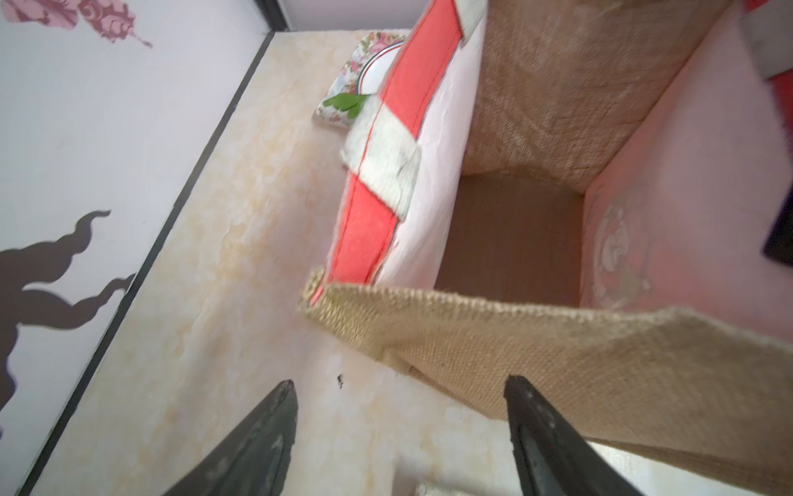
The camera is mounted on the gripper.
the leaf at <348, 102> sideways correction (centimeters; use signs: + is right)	-7.5
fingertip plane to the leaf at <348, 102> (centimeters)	38.6
